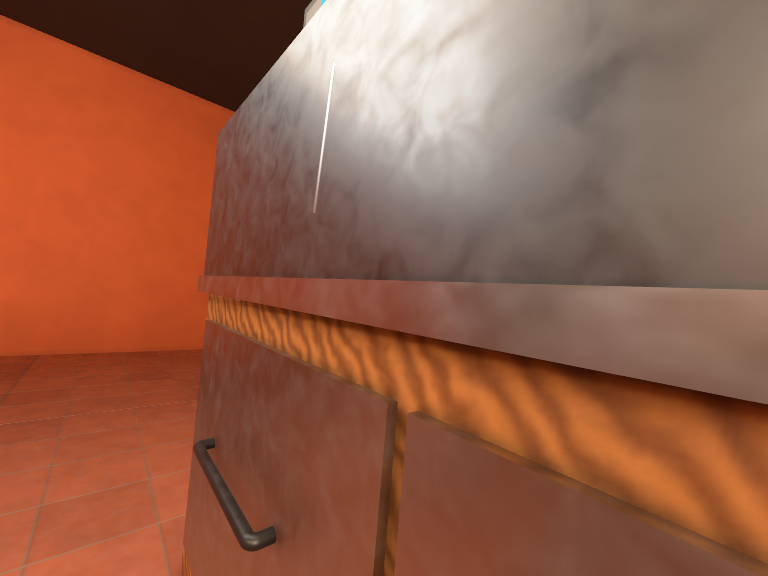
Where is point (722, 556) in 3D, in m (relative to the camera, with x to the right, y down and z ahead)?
(0.166, 0.131, 0.159)

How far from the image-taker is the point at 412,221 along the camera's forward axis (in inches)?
13.08

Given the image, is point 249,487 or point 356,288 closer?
point 356,288

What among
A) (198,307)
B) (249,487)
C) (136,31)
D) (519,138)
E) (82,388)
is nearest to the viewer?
(519,138)

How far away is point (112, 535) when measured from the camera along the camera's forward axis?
1.101 m

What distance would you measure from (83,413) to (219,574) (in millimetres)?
2029

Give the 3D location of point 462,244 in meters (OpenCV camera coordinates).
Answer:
(0.068, -0.038, 0.283)

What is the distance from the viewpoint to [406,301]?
315mm

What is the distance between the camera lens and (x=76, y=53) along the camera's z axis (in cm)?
338.1

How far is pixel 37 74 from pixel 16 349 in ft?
8.894

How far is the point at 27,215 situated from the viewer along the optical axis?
3.197 meters

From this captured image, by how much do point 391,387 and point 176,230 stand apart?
4.532 m

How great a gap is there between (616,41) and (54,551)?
1.736 metres

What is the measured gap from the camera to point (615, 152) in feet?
0.663

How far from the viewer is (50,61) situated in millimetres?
3262

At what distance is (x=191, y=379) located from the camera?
114.55 inches

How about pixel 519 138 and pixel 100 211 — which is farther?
pixel 100 211

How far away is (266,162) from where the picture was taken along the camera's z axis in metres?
0.670

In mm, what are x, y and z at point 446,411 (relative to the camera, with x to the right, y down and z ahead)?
(59, 116, 305)

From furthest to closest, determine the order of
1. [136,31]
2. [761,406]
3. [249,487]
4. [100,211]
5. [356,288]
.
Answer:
[100,211]
[136,31]
[249,487]
[356,288]
[761,406]

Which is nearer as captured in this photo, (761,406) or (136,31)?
(761,406)

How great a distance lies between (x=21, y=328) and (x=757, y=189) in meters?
4.841

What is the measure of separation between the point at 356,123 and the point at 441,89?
0.475 feet
